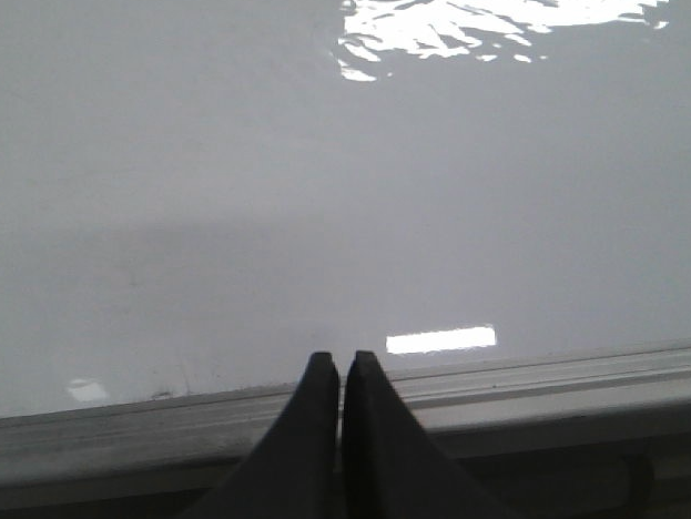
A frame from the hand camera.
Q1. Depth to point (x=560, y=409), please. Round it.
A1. approx. 7 inches

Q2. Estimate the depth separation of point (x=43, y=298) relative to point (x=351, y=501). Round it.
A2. approx. 3 inches

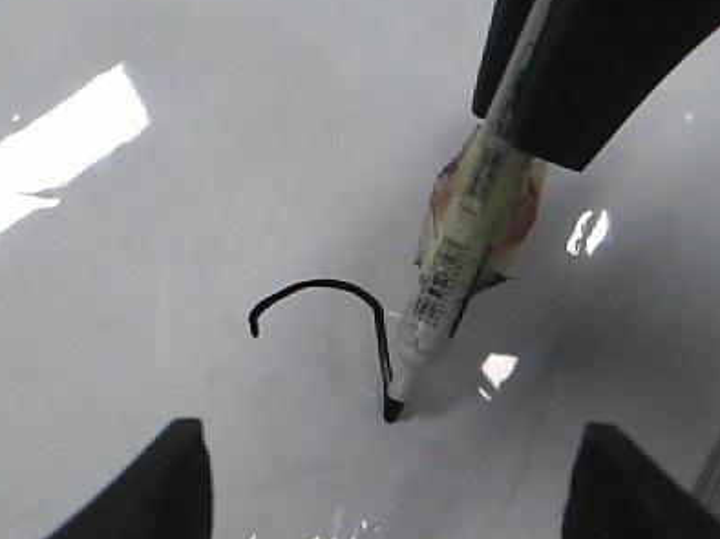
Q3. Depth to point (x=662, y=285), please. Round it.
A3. approx. 12 inches

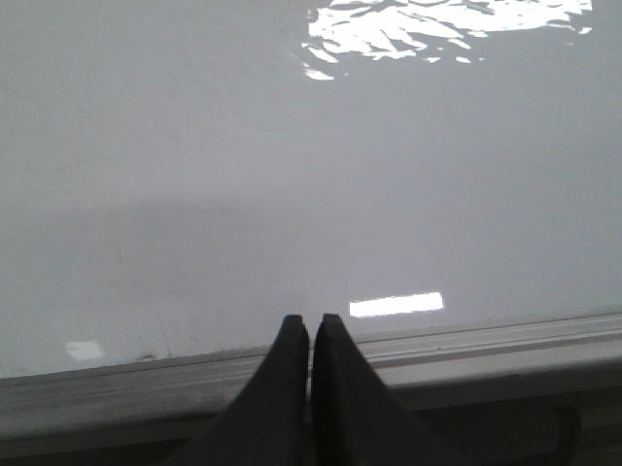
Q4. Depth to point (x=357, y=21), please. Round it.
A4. approx. 7 inches

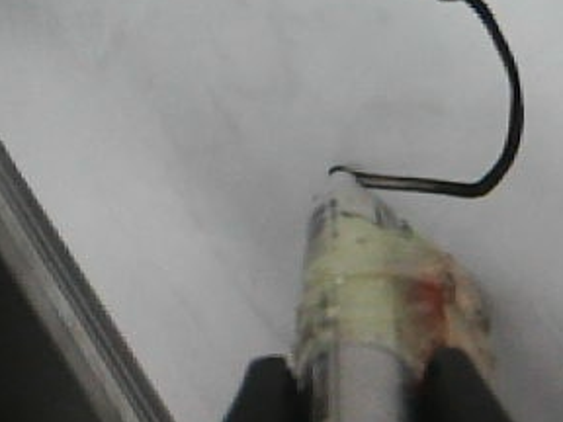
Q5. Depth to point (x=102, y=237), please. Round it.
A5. approx. 10 inches

